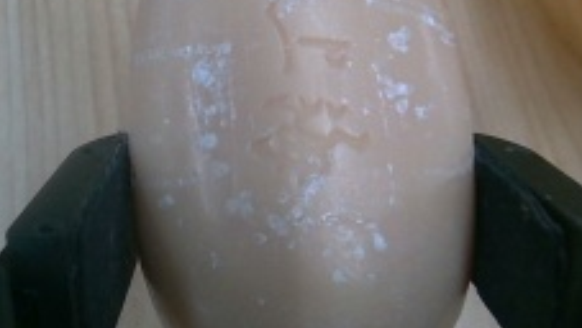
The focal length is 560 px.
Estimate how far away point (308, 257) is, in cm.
7.4
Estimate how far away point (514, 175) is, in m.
0.081
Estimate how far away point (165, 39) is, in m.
0.082
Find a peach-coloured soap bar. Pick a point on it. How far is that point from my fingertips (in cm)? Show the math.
Where the fingertips would meet: at (296, 178), depth ≈ 11.2 cm
Peach-coloured soap bar: at (301, 129), depth ≈ 7.5 cm
Ahead = object depth − fingertip depth = 7.5 − 11.2 = -3.7 cm
Right of the fingertips ≈ -0.2 cm
Down from the fingertips ≈ -0.9 cm
Distance = √(ahead² + right² + down²) = √((-3.7)² + (-0.2)² + (-0.9)²) = 3.8 cm
